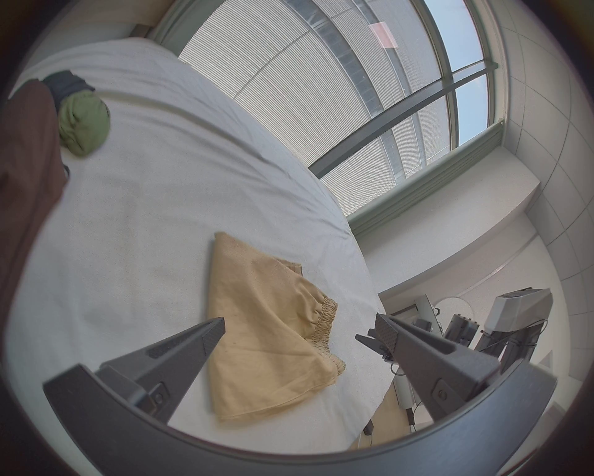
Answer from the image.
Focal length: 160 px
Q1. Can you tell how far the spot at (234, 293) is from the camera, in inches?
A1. 7.3 in

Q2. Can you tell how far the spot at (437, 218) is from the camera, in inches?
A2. 60.0 in

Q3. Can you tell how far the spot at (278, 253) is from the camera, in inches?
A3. 14.2 in

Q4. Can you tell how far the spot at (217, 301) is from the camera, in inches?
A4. 6.9 in

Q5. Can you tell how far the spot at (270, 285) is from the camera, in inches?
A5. 9.6 in

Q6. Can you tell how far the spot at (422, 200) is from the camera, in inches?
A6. 65.8 in

